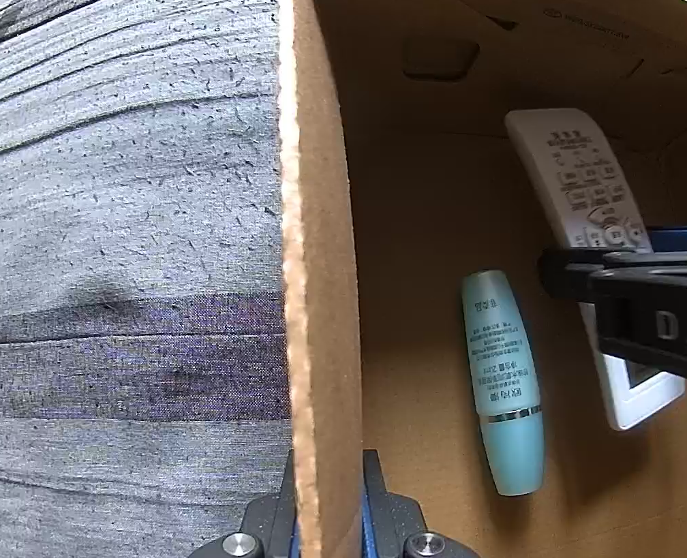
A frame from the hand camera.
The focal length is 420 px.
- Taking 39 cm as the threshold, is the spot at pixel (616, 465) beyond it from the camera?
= no
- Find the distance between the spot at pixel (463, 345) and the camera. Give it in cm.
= 16.7
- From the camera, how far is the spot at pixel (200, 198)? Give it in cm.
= 18.3
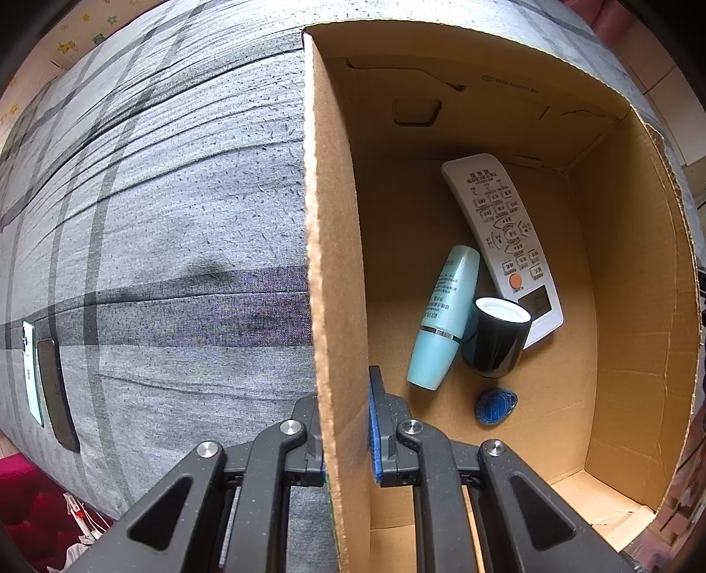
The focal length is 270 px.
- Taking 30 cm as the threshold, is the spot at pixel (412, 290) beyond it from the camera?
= no
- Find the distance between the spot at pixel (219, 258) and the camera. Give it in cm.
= 18.1
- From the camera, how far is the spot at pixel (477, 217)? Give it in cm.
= 15.0
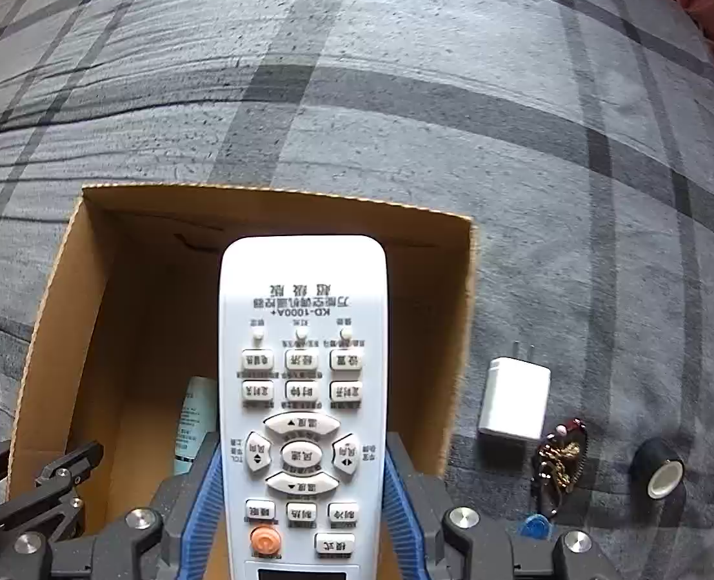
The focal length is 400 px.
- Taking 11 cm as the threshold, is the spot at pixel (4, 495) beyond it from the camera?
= yes
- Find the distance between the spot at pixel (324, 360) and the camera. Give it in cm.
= 10.4
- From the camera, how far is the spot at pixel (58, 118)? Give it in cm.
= 35.3
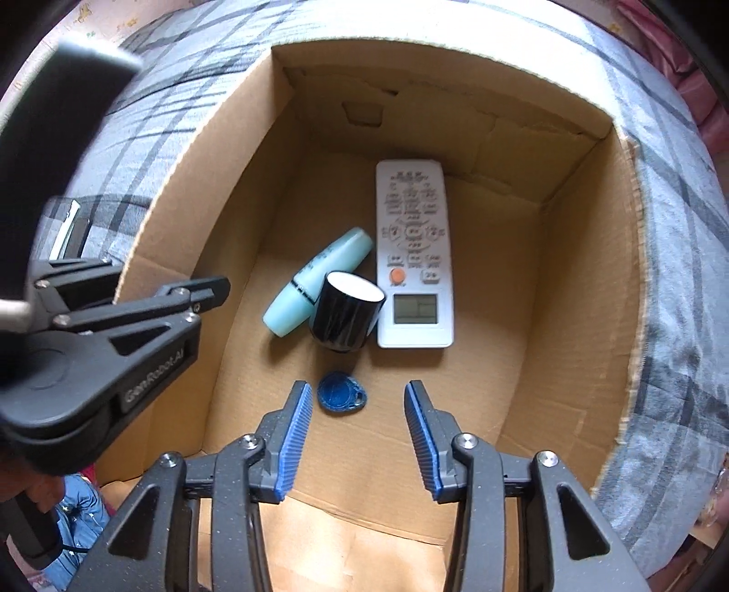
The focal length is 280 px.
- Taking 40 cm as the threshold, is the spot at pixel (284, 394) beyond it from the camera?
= no
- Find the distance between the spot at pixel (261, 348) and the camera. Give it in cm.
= 19.6
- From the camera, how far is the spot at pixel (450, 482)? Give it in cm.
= 6.5
